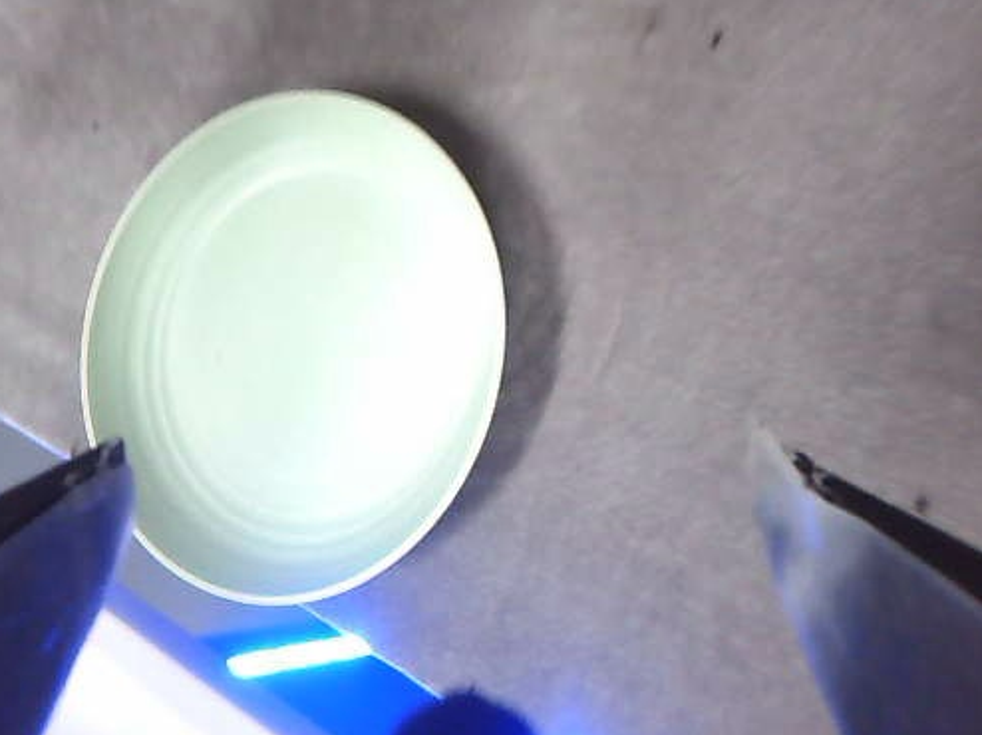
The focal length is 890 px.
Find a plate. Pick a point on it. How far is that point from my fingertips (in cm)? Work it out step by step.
Where the fingertips would meet: pixel (448, 463), depth ≈ 13.4 cm
Plate: pixel (297, 342), depth ≈ 36.5 cm
Ahead = object depth − fingertip depth = 36.5 − 13.4 = 23.1 cm
Right of the fingertips ≈ -6.2 cm
Down from the fingertips ≈ -0.5 cm
Total distance = √(ahead² + right² + down²) = √(23.1² + (-6.2)² + (-0.5)²) = 23.9 cm
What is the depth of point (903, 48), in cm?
28.7
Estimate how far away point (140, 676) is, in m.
0.381
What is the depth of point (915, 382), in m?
0.271
